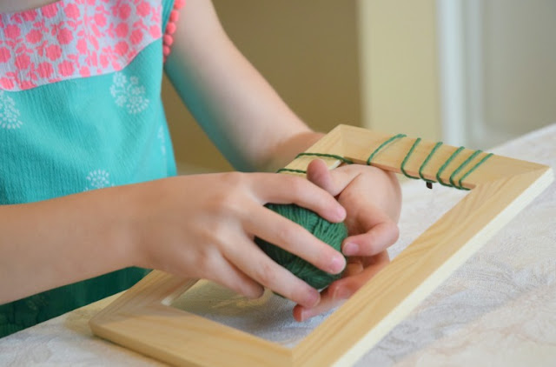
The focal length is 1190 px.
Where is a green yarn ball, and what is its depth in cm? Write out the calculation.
Position in the image: (317, 231)
Edge pixels: (289, 204), (323, 287)
Span in the image = √((323 − 289)² + (287 − 204)²) = 90 px
Physical span ≈ 5.3 cm
Distance = focal length × physical span ÷ span in the image = 1190 × 5.3 ÷ 90 = 70.1 cm
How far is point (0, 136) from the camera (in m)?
0.899
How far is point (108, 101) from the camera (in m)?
0.969
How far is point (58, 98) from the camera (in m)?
0.929
